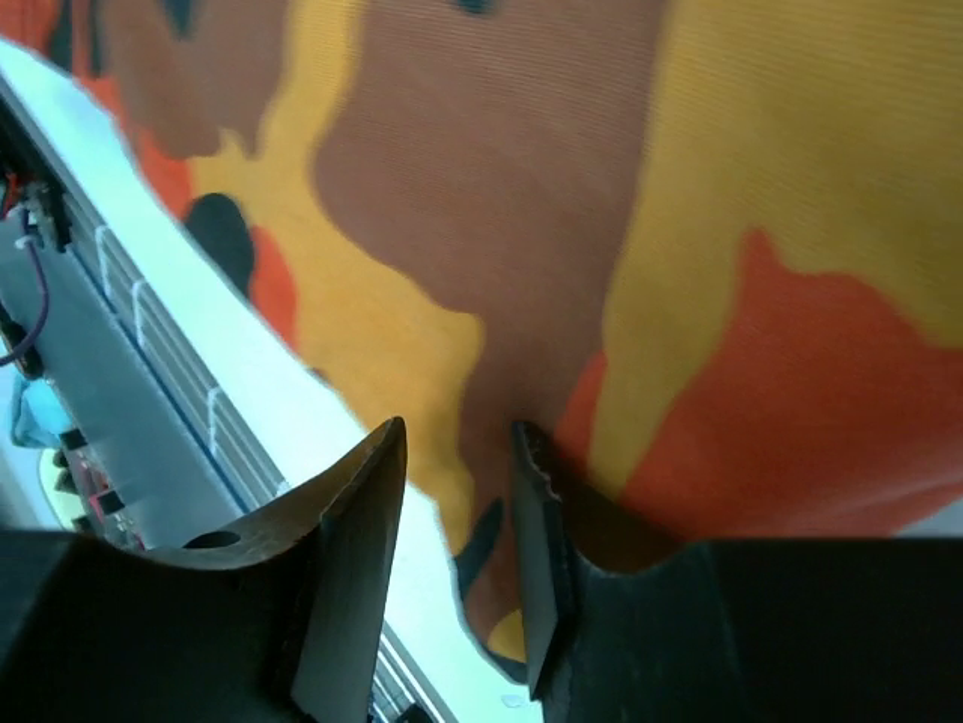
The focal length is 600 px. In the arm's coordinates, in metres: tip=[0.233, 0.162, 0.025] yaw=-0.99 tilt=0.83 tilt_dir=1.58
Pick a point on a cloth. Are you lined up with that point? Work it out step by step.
Cloth: at (653, 229)
Where the gripper would land if lowered vertically: (471, 422)
Gap right in the picture: about 0.044 m
Gap up in the picture: about 0.057 m
Picture right, in the arm's axes = (cos(yaw), sin(yaw)) = (cos(-0.99), sin(-0.99)) = (0.549, -0.836)
Picture up, in the arm's axes = (-sin(yaw), cos(yaw)) = (0.836, 0.549)
Move = gap right * picture right + gap up * picture up = 0.044 * (0.549, -0.836) + 0.057 * (0.836, 0.549) = (0.072, -0.005) m
Target = tip + move = (0.233, 0.162) + (0.072, -0.005) = (0.305, 0.157) m
Distance to move = sqrt(0.072^2 + (-0.005)^2) = 0.072 m
Lined up (within 0.02 m)? 0.072 >= 0.02, so no
